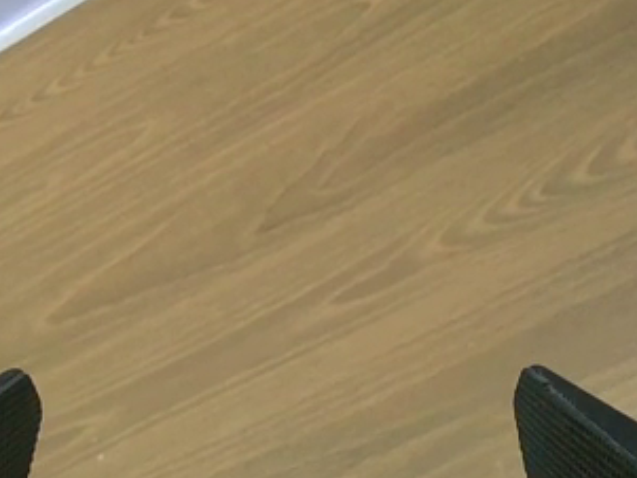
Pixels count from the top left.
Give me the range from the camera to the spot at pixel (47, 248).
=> Estimated at 48.7 cm.
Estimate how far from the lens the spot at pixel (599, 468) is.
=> I'd say 10.8 cm.
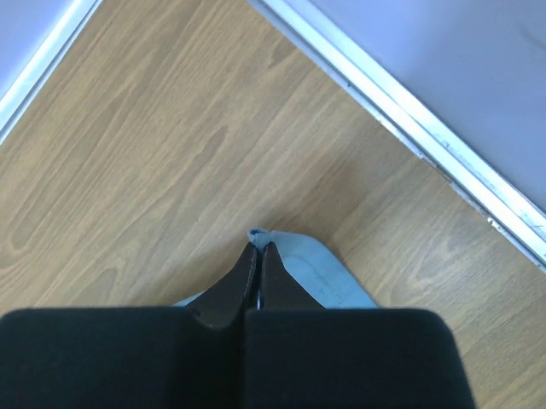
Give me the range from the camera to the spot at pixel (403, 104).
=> Estimated at 21.3 cm.
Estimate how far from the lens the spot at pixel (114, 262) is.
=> I'd say 25.2 cm.
